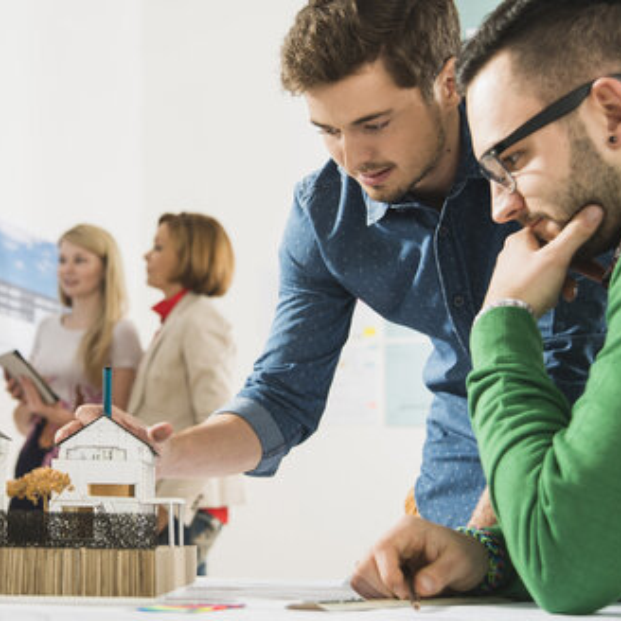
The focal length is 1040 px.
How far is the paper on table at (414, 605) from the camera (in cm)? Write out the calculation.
Edge pixels: (285, 606), (509, 603)
Real size ≈ 19.5 cm
Size in pixels = sqrt((509 - 285)^2 + (606 - 603)^2) = 224 px
Depth = focal length * real size / size in pixels = 1040 * 19.5 / 224 = 90.5 cm
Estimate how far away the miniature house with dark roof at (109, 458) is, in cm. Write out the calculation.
Edge pixels: (50, 465), (155, 465)
Real size ≈ 10.6 cm
Size in pixels = 155 - 50 = 105 px
Depth = focal length * real size / size in pixels = 1040 * 10.6 / 105 = 105.0 cm
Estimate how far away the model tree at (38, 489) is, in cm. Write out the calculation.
Edge pixels: (7, 494), (71, 483)
Real size ≈ 6.5 cm
Size in pixels = sqrt((71 - 7)^2 + (494 - 483)^2) = 65 px
Depth = focal length * real size / size in pixels = 1040 * 6.5 / 65 = 104.0 cm
